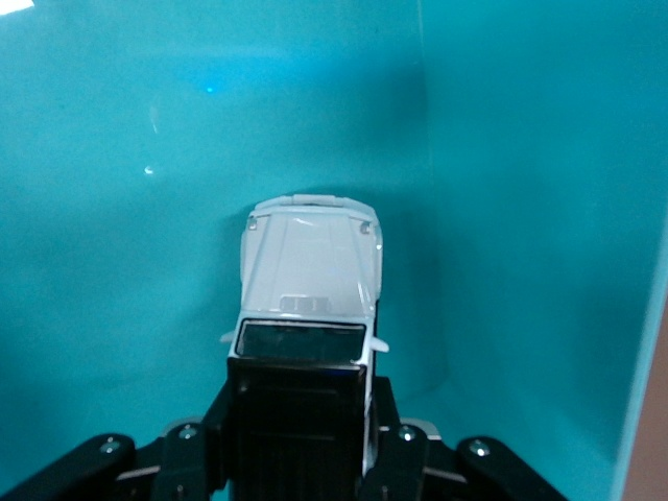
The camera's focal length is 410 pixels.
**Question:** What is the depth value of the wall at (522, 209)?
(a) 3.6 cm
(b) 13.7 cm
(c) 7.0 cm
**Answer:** (b)

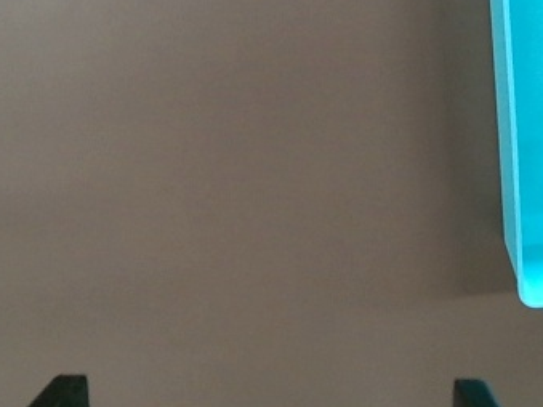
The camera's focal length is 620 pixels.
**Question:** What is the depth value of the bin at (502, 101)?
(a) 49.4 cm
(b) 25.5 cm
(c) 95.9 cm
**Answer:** (a)

